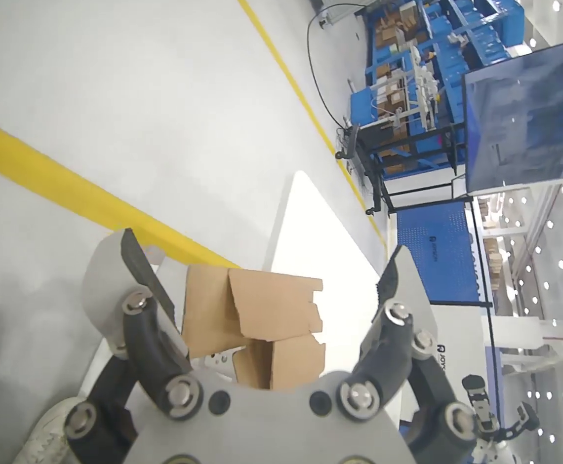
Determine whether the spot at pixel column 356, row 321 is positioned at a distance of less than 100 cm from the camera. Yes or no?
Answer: Yes.
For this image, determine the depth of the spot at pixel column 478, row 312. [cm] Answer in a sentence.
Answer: The distance between the lens and the spot at pixel column 478, row 312 is 273.6 cm.
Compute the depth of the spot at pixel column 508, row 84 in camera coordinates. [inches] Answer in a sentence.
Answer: Seen from the camera, the spot at pixel column 508, row 84 lies at a depth of 62.9 in.
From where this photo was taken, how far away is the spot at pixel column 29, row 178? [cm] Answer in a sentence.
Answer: The distance from the camera to the spot at pixel column 29, row 178 is 52.8 cm.
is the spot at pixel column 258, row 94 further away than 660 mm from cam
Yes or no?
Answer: Yes.
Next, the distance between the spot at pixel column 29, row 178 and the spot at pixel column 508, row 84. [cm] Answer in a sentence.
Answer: The estimated distance from the spot at pixel column 508, row 84 to the spot at pixel column 29, row 178 is 264.9 cm.
